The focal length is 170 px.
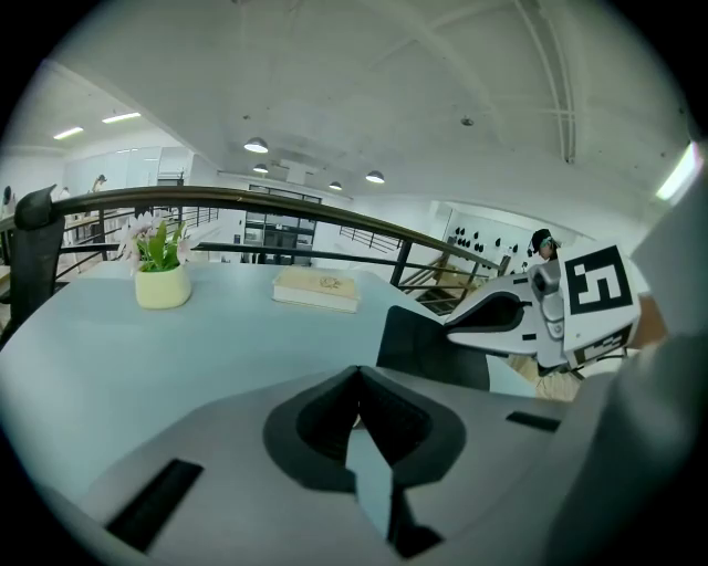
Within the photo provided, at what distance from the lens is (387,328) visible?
159 mm

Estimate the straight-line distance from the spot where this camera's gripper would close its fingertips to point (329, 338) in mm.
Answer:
211

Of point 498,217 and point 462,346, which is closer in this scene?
point 462,346

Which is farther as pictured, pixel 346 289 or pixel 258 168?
pixel 258 168

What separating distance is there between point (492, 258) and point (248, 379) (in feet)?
19.16

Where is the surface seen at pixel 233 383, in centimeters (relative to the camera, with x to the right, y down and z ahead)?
(-15.5, 12.9, 17.1)

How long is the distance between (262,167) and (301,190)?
1.75 meters

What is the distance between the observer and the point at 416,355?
15.8 cm

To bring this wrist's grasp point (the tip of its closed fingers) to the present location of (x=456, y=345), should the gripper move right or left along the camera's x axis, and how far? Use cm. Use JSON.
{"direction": "right", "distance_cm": 11.2}

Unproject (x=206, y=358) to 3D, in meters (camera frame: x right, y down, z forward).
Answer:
(-0.213, 0.109, 0.184)

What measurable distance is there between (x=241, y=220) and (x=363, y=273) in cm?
688.9

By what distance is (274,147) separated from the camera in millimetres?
4010

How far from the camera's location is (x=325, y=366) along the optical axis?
0.24m

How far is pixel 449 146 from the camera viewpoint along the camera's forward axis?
2.73 meters

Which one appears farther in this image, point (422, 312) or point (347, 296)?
point (422, 312)

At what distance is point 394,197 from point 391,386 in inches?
229.07

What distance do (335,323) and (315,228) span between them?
7063mm

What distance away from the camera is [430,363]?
0.16 m

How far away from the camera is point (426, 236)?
108.9 centimetres

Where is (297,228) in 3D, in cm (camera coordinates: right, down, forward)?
(-232.8, -236.3, 658.4)

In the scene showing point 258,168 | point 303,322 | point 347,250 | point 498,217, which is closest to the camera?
point 303,322

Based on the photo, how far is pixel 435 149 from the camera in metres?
3.04

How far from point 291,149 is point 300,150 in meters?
0.30

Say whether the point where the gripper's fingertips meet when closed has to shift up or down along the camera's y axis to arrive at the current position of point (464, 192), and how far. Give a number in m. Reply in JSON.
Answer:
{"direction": "up", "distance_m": 2.099}

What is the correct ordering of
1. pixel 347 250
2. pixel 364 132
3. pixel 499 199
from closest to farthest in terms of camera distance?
pixel 499 199 < pixel 364 132 < pixel 347 250

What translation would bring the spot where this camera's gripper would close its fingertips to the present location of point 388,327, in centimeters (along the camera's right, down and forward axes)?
(2.8, -1.1, 4.9)

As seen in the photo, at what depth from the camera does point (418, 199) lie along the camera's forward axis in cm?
433.4
